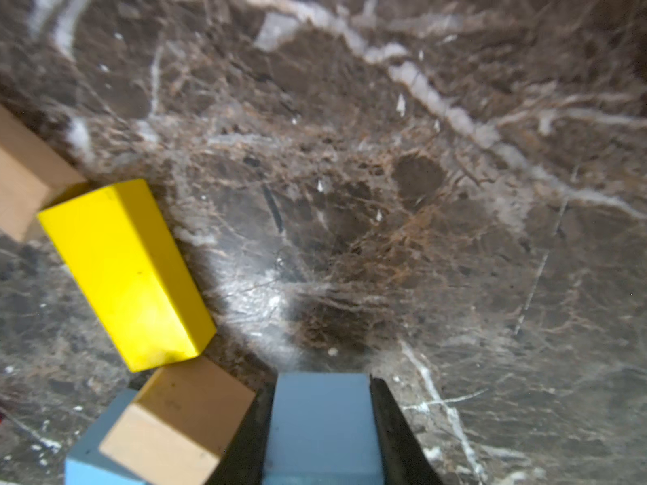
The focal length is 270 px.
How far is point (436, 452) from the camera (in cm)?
12.5
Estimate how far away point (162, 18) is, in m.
0.079
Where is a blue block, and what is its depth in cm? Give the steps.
Pixel: (322, 438)
Edges: (270, 429), (375, 429)
Size in the image = 375 − 270 = 105 px
True size ≈ 2.9 cm
Depth = focal length × true size ÷ size in the image = 270 × 2.9 ÷ 105 = 7.5 cm
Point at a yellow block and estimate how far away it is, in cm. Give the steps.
Pixel: (110, 235)
Edges: (88, 193), (170, 362)
Size in the image = √((170 − 88)² + (362 − 193)²) = 188 px
True size ≈ 5.9 cm
Depth = focal length × true size ÷ size in the image = 270 × 5.9 ÷ 188 = 8.5 cm
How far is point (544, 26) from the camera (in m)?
0.074
